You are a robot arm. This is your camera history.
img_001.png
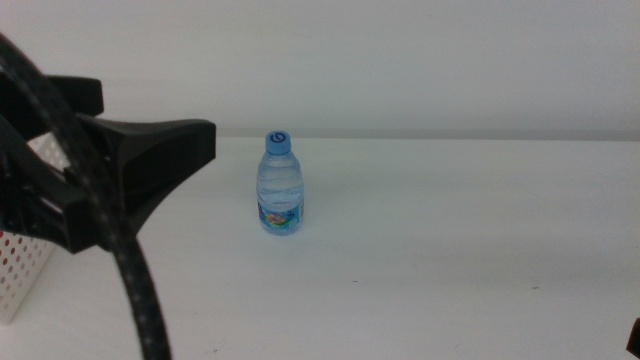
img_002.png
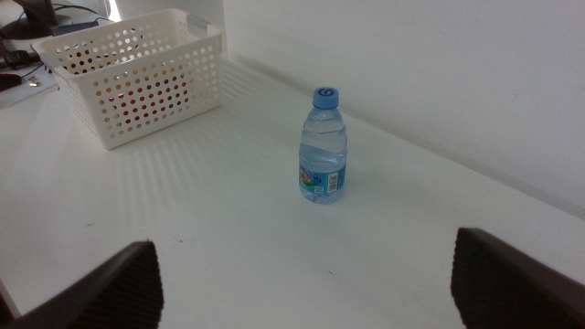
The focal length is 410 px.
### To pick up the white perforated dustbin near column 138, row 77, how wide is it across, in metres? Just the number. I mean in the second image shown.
0.26

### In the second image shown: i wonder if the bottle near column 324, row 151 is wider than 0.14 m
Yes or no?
No.

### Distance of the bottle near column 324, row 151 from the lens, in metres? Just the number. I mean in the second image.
0.53

